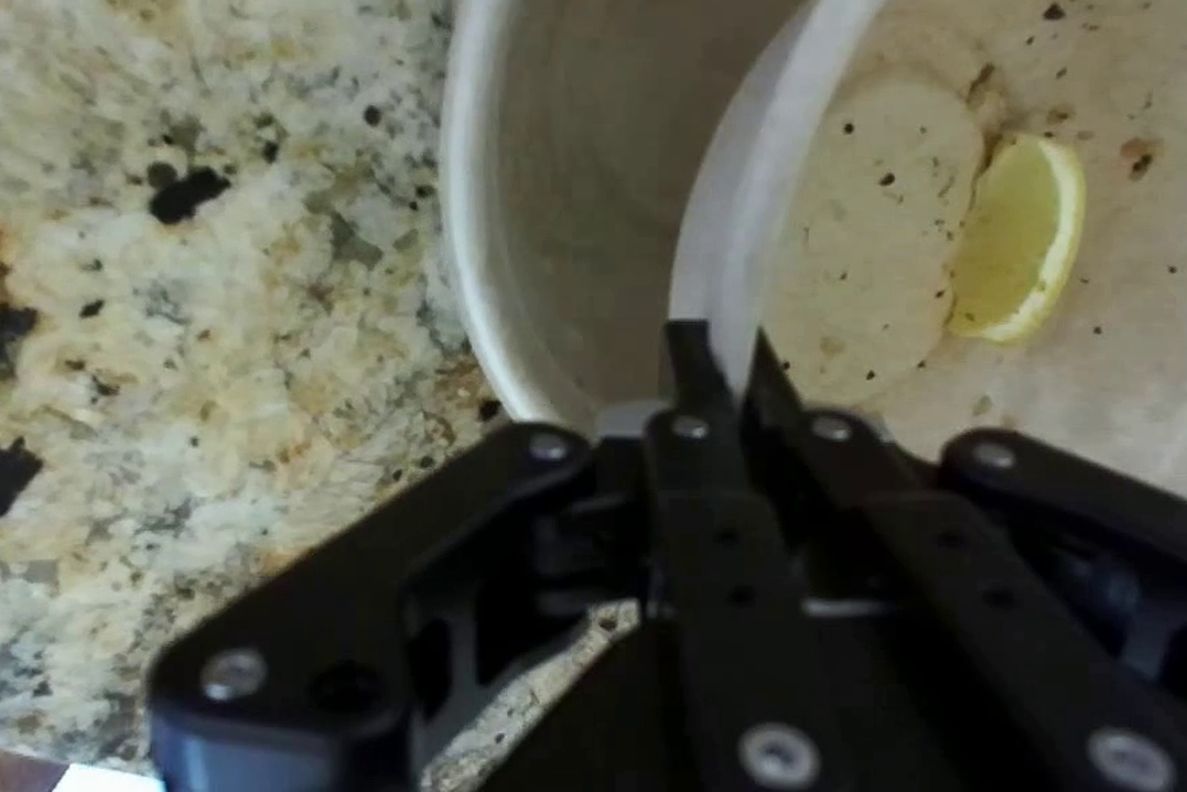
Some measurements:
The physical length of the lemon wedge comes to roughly 5.3 centimeters.
